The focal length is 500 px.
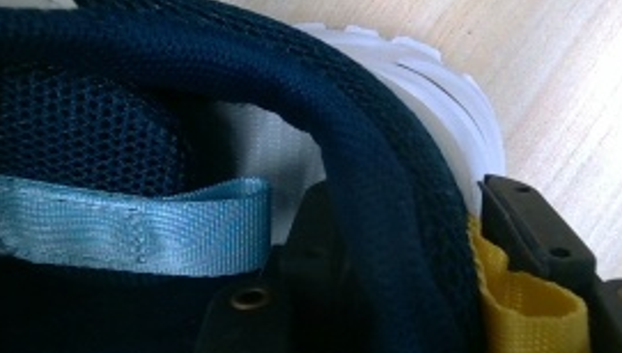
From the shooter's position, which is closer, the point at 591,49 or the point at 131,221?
the point at 131,221

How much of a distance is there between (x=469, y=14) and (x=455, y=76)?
19mm

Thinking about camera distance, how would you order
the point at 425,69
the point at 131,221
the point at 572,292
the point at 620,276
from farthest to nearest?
the point at 620,276 > the point at 425,69 > the point at 131,221 > the point at 572,292

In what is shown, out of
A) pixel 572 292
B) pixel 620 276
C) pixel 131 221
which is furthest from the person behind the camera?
pixel 620 276

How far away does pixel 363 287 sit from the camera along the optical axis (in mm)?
73

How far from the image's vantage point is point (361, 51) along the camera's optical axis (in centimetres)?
14.1

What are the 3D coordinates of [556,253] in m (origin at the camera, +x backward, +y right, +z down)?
(-0.074, 0.038, 0.012)

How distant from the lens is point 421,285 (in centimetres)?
6.9

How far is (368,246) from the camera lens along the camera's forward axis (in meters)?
0.07

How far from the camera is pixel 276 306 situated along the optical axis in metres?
0.07

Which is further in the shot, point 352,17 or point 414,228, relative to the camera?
point 352,17

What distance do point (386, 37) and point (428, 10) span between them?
0.050 ft

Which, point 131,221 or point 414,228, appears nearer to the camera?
point 414,228

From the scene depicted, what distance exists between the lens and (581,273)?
71 mm

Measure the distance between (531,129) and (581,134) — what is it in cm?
1.8

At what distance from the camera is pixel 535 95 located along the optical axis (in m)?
0.15

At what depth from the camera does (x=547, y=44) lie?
14.6cm

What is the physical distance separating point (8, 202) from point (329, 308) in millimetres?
69

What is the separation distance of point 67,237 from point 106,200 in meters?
0.01

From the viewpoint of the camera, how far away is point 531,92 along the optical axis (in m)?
0.15

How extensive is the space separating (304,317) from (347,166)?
0.02m

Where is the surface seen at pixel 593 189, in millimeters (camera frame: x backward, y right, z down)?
(-157, 95, 4)

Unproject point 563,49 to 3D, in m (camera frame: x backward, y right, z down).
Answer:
(-0.146, 0.078, -0.040)
